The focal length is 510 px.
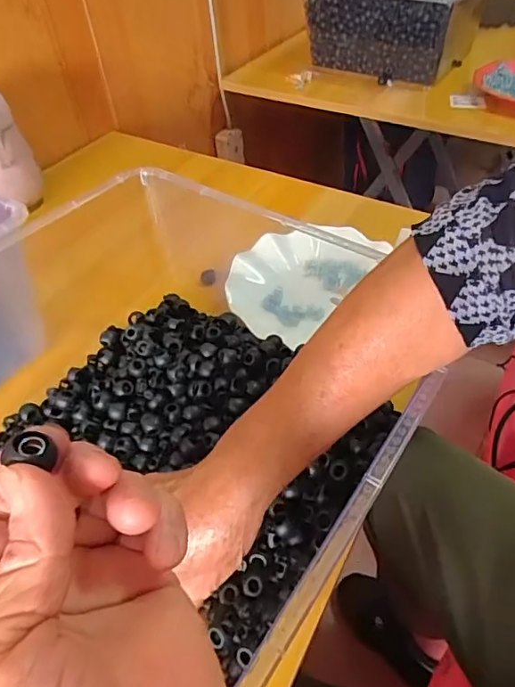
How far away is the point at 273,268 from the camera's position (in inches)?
21.60

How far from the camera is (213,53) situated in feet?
3.074

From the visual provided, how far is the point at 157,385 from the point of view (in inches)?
16.44

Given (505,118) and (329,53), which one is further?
(329,53)

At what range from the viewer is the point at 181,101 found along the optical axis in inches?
36.87

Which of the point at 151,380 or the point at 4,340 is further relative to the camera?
the point at 4,340

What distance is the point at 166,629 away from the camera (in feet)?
0.549

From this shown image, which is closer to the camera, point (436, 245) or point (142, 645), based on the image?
point (142, 645)

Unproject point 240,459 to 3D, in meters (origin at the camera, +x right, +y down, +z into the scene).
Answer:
(-0.007, 0.058, 0.263)

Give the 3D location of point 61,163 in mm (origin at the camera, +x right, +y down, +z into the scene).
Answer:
(-265, -251, 728)

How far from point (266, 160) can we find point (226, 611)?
1.227 m

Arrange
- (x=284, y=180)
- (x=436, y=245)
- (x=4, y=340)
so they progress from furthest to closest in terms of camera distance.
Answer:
1. (x=284, y=180)
2. (x=4, y=340)
3. (x=436, y=245)

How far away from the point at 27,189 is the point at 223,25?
62.1 cm

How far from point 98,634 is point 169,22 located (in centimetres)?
91.5

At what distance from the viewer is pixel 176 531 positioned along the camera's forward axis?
181 mm

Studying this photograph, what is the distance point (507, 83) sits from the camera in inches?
32.91

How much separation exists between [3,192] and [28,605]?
0.594 metres

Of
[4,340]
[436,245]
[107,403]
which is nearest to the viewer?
[436,245]

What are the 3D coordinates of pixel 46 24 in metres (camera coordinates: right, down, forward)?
(-0.266, -0.411, 0.671)

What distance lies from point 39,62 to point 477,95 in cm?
69.2

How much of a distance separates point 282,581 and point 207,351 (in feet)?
0.603

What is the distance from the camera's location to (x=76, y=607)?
0.181 metres

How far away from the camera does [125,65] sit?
0.821 meters
